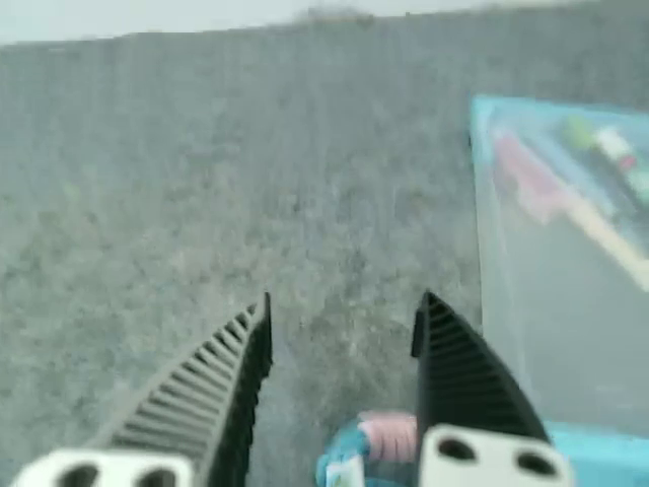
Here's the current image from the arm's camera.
<question>How far is point (222, 189) from me, looking through this camera? Report lengths in centimeters. Tell me briefly.</question>
<answer>Point (222, 189) appears at a camera distance of 26.5 centimeters.</answer>
<question>Estimate how far point (160, 105) lies from point (285, 388) in the physical scene. Report lengths in centimeters. Tell me briefly.</question>
<answer>Going straight from point (285, 388) to point (160, 105) covers 22.5 centimeters.</answer>
<question>How much deeper does point (160, 105) sit in the image than point (158, 357)? Report lengths in centimeters. Tell me briefly.</question>
<answer>Point (160, 105) is more remote from the camera than point (158, 357) by 11.9 centimeters.</answer>
<question>Along the optical axis, what's the offset from point (285, 388) to point (499, 27)? Report lengths in centimeters. Tell me briefly.</question>
<answer>Behind point (285, 388), at a greater camera distance, sits point (499, 27), by 18.3 centimeters.</answer>
